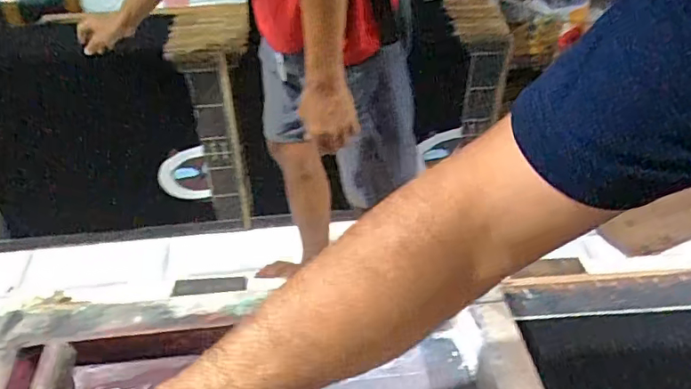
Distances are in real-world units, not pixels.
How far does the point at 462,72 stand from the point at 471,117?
0.188m

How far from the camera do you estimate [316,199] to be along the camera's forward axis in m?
1.244

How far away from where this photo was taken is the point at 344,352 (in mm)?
324

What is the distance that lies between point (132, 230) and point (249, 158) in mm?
456

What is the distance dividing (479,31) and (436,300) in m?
1.125

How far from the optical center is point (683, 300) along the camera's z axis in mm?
567

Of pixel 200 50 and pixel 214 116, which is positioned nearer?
pixel 200 50

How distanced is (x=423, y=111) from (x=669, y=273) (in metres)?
0.864

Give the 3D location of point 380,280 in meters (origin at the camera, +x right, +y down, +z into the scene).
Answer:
(0.019, 0.049, 0.313)

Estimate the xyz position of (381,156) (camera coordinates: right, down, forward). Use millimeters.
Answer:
(68, -73, 1018)

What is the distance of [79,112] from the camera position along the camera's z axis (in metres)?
1.346

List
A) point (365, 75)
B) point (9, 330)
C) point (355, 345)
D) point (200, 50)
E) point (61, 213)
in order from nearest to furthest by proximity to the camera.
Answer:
1. point (355, 345)
2. point (9, 330)
3. point (365, 75)
4. point (200, 50)
5. point (61, 213)

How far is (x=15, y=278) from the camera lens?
1541mm

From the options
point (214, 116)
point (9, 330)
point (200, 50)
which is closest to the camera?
point (9, 330)

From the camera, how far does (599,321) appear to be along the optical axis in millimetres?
550

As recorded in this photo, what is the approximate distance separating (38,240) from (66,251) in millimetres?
82

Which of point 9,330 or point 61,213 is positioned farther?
point 61,213

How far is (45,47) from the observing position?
4.228ft

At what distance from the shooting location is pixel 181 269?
1.723m

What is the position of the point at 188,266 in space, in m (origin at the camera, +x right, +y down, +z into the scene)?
(-0.507, 0.230, 1.720)

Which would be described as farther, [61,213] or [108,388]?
[61,213]

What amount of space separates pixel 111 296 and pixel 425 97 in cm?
111.7

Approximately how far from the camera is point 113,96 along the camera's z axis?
1329mm
